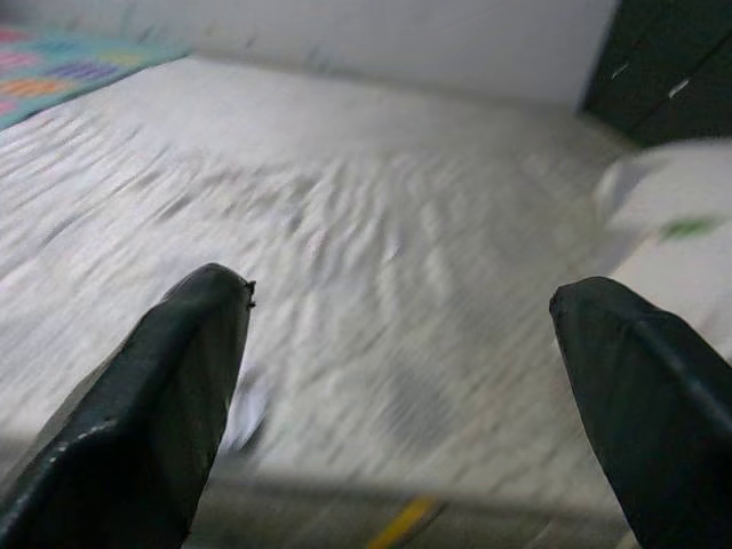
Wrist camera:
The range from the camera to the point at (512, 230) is 68.7 cm.
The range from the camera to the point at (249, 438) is 32.6 cm.
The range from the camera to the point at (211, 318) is 7.7 cm.
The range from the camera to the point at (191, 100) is 98.9 cm.
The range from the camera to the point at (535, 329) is 48.5 cm.
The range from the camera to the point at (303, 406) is 35.6 cm.
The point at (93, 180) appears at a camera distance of 62.3 cm.
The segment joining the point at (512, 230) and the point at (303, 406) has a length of 45.5 cm.
